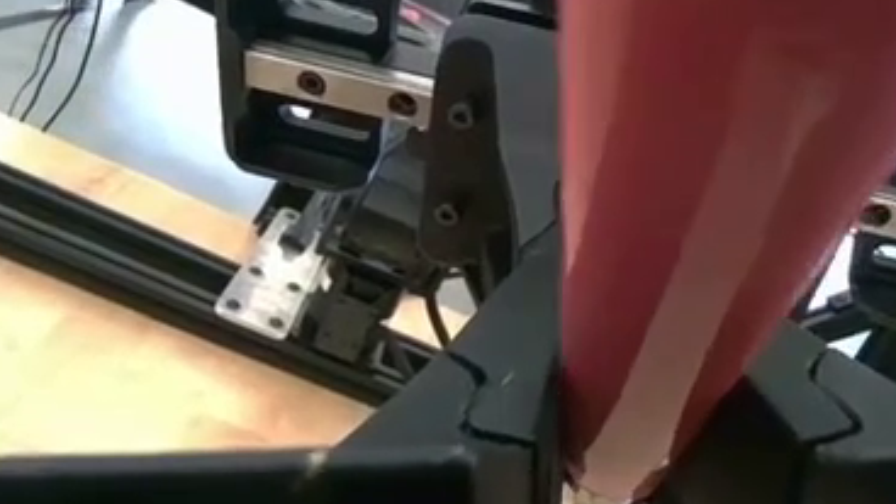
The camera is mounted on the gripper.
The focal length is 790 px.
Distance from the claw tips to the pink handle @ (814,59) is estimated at three inches.
